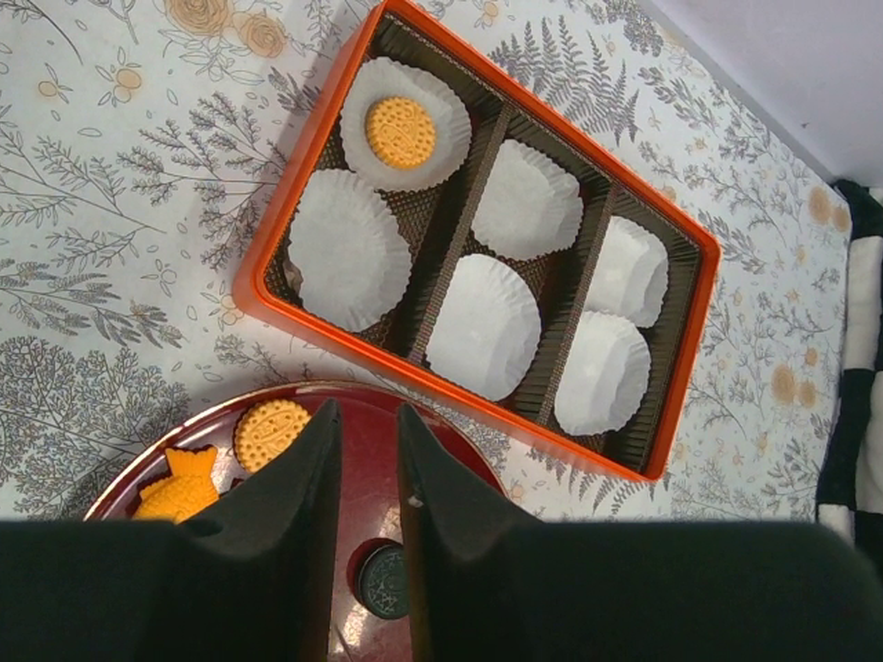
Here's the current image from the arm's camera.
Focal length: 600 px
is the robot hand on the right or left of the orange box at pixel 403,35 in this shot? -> left
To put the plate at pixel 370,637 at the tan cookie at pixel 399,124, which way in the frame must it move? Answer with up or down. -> up
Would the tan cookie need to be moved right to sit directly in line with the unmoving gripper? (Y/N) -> N
